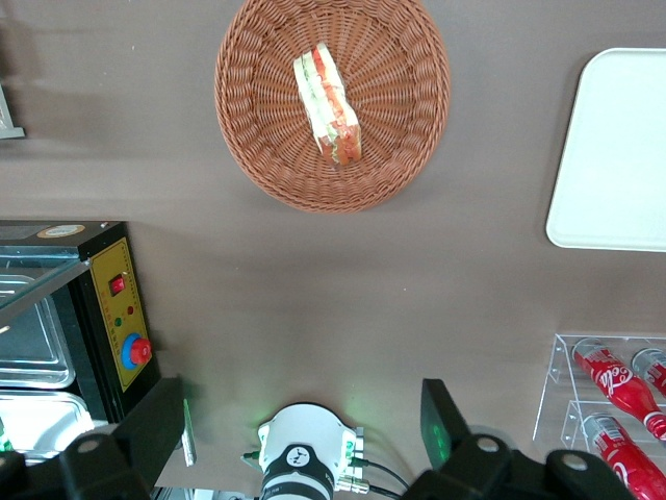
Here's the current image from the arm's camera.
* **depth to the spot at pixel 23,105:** 58.6 centimeters.
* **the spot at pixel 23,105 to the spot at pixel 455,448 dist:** 73.3 centimeters.
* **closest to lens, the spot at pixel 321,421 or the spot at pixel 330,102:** The spot at pixel 330,102.
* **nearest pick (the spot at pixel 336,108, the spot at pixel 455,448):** The spot at pixel 455,448.
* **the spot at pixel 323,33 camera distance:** 51.8 centimeters.
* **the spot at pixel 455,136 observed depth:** 55.8 centimeters.
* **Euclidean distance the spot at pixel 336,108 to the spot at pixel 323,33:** 13.8 centimeters.
